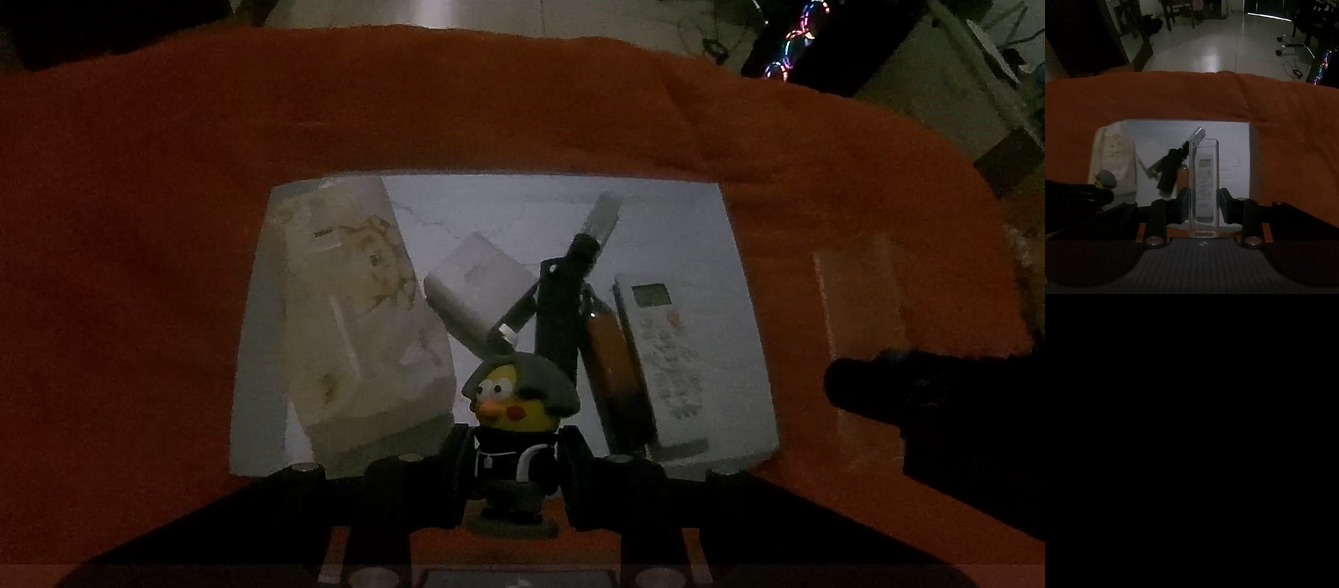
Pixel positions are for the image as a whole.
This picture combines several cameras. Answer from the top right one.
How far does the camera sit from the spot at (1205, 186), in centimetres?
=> roughly 13.2 centimetres
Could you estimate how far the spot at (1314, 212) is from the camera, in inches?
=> roughly 10.8 inches
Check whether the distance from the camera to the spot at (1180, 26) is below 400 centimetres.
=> yes
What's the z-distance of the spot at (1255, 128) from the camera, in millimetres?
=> roughly 389 millimetres
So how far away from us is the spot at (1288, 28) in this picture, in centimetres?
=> roughly 168.4 centimetres
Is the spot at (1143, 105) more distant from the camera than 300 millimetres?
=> yes
